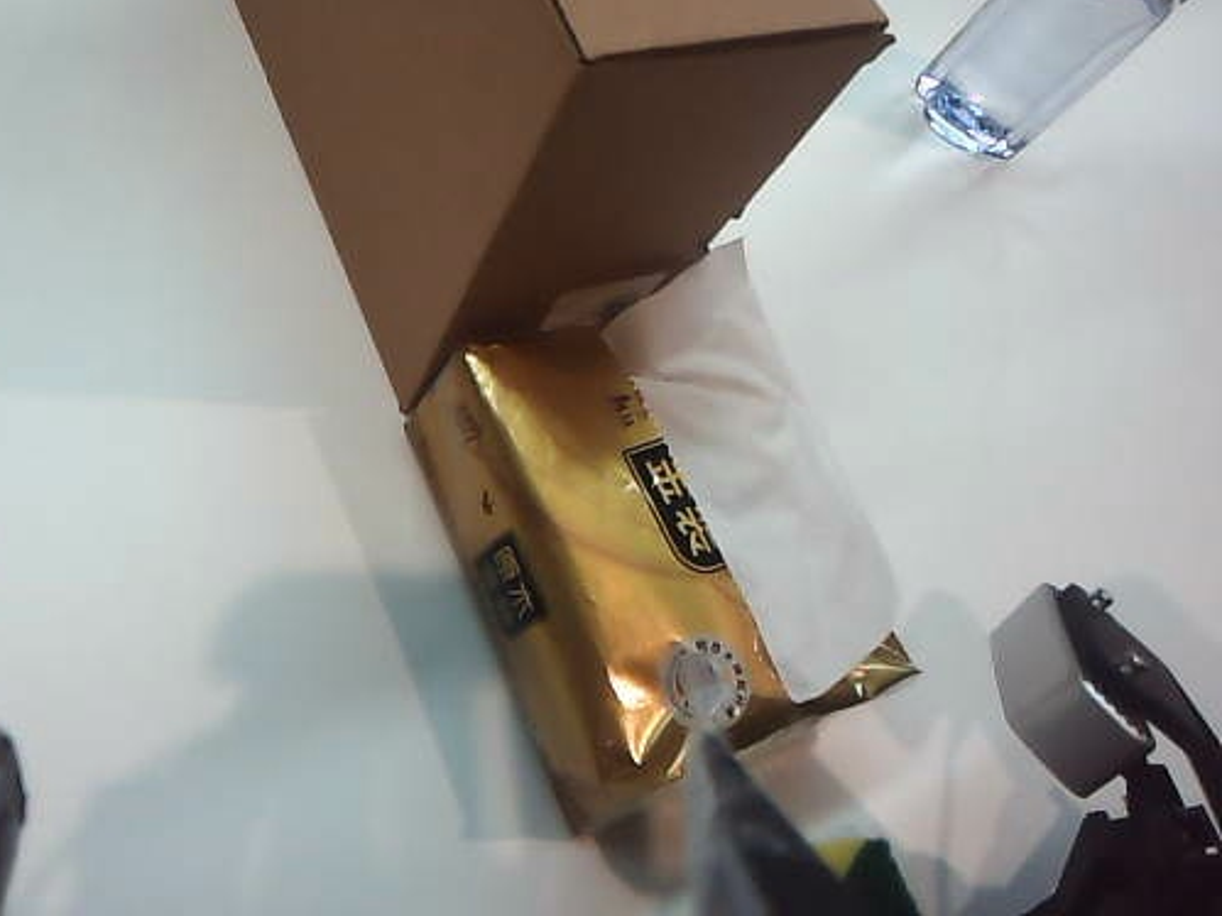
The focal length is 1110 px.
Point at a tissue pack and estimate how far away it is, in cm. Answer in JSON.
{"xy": [588, 549], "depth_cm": 30.7}
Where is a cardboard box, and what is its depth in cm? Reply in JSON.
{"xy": [549, 11], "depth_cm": 24.5}
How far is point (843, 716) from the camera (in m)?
0.37
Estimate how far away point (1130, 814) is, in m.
0.30
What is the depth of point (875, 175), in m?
0.52
